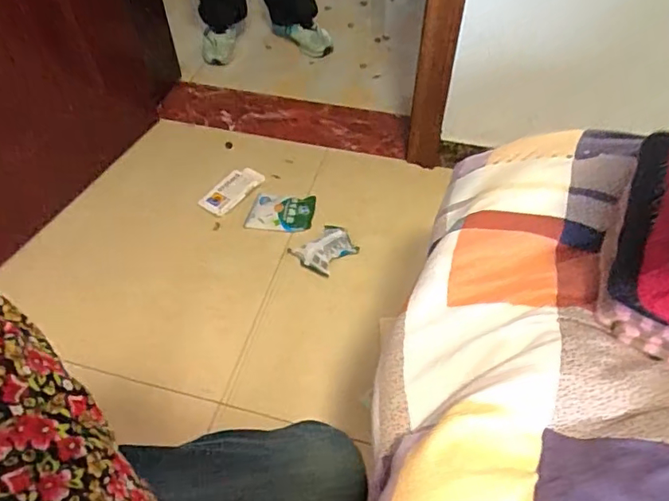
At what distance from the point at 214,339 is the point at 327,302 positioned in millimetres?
260

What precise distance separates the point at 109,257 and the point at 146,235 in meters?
0.099

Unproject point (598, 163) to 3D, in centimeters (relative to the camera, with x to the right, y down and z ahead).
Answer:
(31.9, -10.5, 65.2)

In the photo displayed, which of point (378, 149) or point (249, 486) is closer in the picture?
point (249, 486)

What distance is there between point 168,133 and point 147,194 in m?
0.226

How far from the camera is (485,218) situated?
0.628m

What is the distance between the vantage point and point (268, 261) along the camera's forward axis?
4.004 ft

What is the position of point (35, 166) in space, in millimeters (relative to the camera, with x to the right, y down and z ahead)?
(-635, -178, 1125)

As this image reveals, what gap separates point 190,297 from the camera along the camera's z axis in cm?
116.7

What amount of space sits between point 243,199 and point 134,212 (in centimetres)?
29.4

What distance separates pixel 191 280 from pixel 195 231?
0.457 feet

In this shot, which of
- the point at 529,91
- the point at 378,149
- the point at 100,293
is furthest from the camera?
the point at 378,149

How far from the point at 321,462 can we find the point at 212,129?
1.207 meters

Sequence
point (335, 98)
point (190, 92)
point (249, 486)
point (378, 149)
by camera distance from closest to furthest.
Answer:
point (249, 486) < point (378, 149) < point (190, 92) < point (335, 98)

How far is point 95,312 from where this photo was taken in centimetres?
112.9

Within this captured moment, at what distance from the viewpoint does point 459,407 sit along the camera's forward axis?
1.484ft

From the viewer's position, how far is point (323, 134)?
151.6 centimetres

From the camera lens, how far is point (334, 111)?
1549mm

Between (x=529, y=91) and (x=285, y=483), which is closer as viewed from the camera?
(x=285, y=483)

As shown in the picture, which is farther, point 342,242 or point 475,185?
point 342,242

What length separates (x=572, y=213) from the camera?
610mm

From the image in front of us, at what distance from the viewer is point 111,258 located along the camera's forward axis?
126.3 cm

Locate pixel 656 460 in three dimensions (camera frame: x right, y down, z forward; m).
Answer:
(0.245, 0.160, 0.412)
